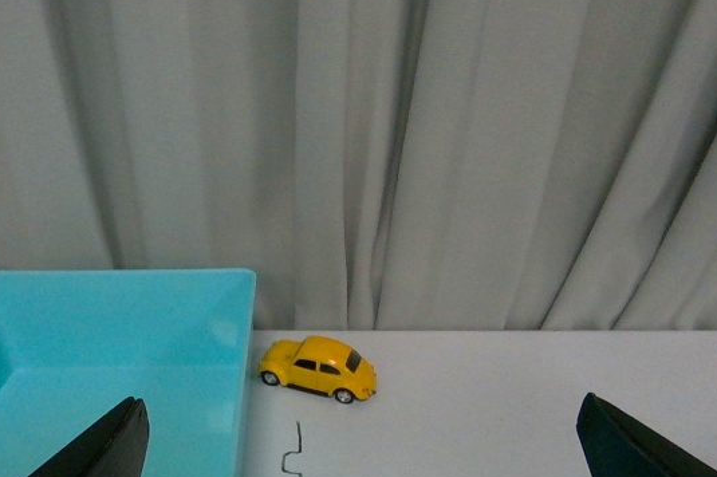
Query: How far is the yellow beetle toy from my fingertips?
Result: 36.3 cm
